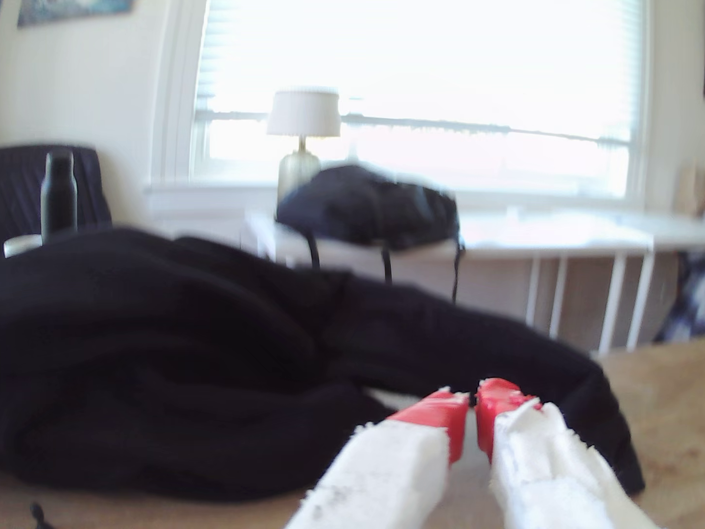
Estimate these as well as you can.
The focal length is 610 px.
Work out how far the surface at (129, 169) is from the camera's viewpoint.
approximately 1.71 metres
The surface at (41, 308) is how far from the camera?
approximately 0.33 metres
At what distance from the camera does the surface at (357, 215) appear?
approximately 1.00 metres
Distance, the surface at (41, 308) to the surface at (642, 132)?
approximately 2.40 metres
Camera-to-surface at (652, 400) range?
approximately 0.57 metres
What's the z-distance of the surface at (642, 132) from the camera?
approximately 2.21 metres
